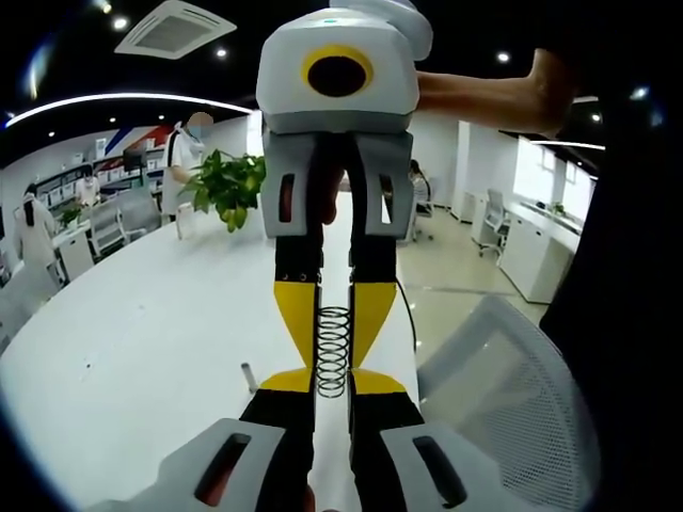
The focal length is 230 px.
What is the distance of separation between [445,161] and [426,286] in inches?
155.71

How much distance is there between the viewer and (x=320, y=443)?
207mm

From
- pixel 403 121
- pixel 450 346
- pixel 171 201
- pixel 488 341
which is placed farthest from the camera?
pixel 171 201

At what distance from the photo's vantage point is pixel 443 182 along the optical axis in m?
4.655

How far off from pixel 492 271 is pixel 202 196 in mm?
2891

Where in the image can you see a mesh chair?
(512, 405)

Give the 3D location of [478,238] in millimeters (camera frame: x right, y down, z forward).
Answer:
(2174, -428, 2940)

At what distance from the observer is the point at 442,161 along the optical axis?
442.9 centimetres

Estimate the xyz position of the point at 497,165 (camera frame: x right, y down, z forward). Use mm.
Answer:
(3356, -2089, 3458)

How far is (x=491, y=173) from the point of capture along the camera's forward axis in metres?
3.561

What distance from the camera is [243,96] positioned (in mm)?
4060

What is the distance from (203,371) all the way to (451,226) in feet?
14.679

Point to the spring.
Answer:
[333,341]

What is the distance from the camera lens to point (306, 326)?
10.5cm

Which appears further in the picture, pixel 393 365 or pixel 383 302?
pixel 393 365

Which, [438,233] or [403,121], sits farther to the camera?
[438,233]

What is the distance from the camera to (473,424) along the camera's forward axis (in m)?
0.200

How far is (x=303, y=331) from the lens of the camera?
10.5 cm

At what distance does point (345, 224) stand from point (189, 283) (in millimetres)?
671
